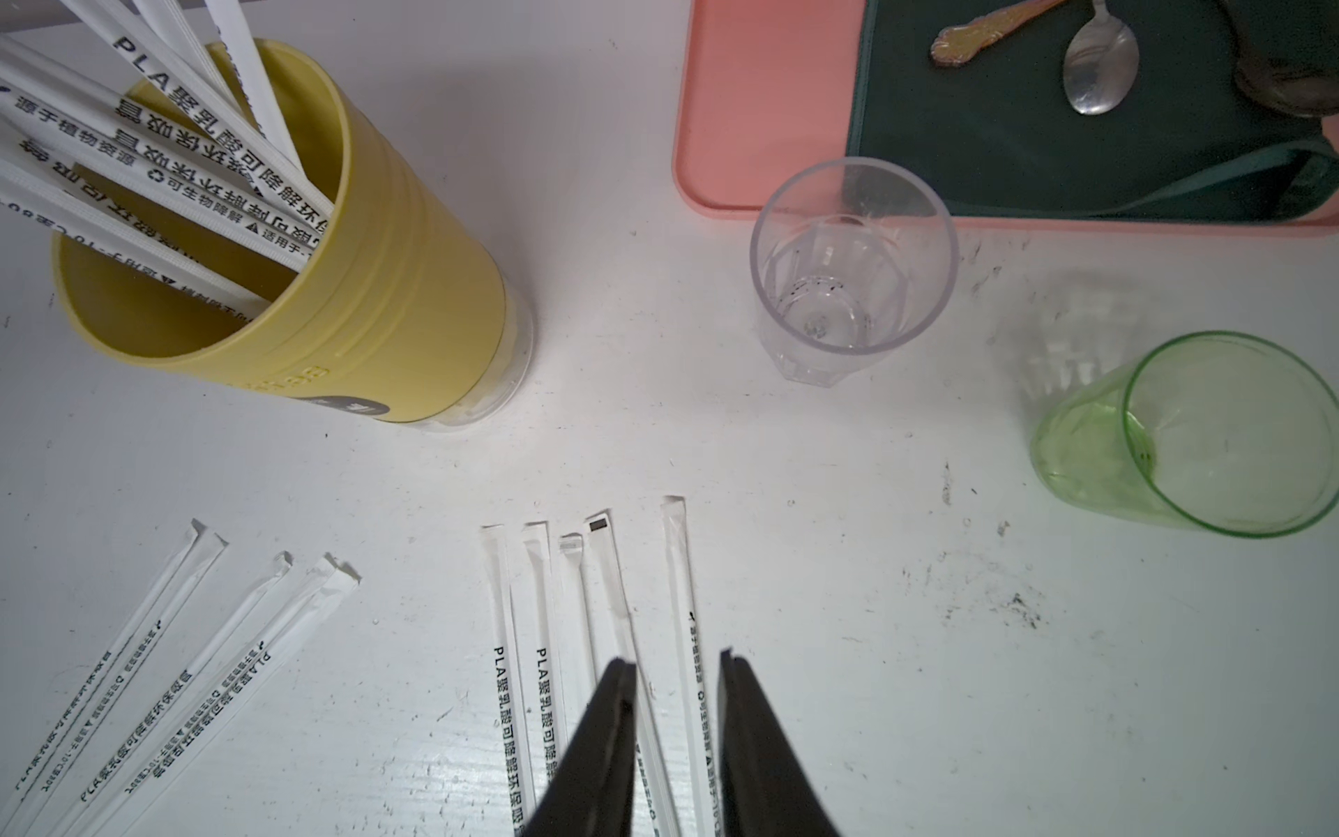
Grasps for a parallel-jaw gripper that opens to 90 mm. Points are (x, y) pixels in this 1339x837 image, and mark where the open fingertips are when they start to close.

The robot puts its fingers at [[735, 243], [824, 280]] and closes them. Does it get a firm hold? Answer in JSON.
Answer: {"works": true}

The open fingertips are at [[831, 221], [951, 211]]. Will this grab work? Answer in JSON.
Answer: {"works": false, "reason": "finger_hits_object"}

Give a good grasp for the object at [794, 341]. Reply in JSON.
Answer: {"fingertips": [[746, 352], [946, 329]]}

